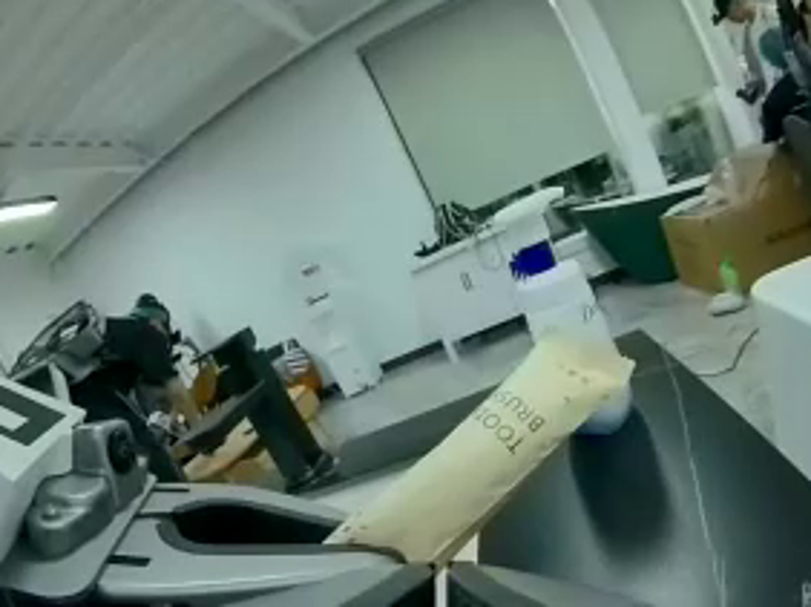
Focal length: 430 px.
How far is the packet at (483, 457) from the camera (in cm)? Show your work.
Physical span ≈ 3.4 cm
Opposite edges: (454, 426), (513, 489)
Span in the image = √((513 − 454)² + (489 − 426)²) = 86 px
Depth = focal length × physical span ÷ span in the image = 430 × 3.4 ÷ 86 = 17.0 cm
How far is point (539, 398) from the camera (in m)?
0.17
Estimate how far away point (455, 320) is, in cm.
318.0
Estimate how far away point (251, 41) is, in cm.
275.2
